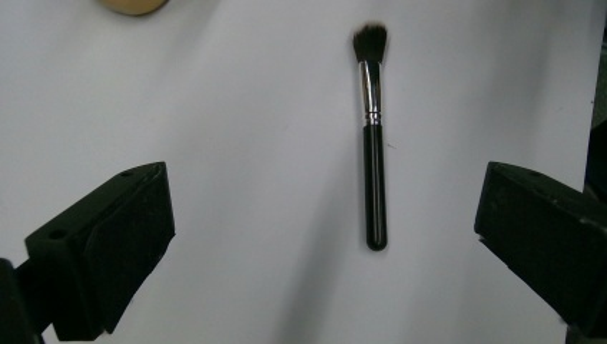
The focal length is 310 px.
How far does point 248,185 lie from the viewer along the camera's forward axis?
0.19 meters

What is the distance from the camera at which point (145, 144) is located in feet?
0.65

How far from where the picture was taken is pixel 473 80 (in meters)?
0.21

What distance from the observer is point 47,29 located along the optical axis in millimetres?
221

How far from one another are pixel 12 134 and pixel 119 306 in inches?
8.03

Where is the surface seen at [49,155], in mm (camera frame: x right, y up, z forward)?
(-162, 11, 196)

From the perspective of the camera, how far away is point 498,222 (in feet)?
0.24

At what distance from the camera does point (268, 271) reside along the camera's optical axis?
0.18 metres

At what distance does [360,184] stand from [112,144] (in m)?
0.16

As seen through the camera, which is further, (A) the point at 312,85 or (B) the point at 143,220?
(A) the point at 312,85

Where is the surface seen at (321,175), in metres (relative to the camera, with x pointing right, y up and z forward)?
(0.011, -0.002, 0.195)

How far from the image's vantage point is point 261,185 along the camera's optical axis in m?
0.19

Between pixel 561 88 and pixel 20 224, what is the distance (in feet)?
1.18

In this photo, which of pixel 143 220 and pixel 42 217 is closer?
pixel 143 220

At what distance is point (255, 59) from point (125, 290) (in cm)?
18.1

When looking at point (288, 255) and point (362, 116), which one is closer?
point (288, 255)

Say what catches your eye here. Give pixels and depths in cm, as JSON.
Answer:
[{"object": "brush", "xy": [372, 156], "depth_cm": 18.7}]

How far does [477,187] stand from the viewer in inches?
7.64
